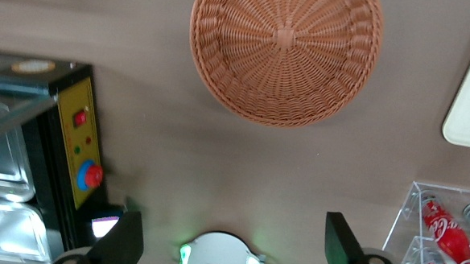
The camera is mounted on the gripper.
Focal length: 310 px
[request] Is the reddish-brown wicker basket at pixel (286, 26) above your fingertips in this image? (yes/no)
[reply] yes
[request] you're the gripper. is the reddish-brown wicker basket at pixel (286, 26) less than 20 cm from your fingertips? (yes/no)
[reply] no
